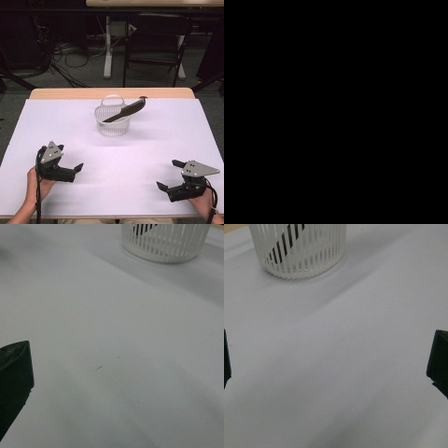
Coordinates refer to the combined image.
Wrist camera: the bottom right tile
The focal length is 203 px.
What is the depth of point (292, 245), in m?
0.22
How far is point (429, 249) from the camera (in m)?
0.30
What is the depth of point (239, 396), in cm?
16.6
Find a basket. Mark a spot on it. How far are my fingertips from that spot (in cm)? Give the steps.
Where the fingertips would meet: pixel (332, 339), depth ≈ 11.2 cm
Basket: pixel (299, 249), depth ≈ 22.7 cm
Forward = object depth - fingertip depth = 22.7 - 11.2 = 11.5 cm
Right of the fingertips ≈ -2.7 cm
Down from the fingertips ≈ -9.9 cm
Distance = √(forward² + right² + down²) = √(11.5² + (-2.7)² + (-9.9)²) = 15.4 cm
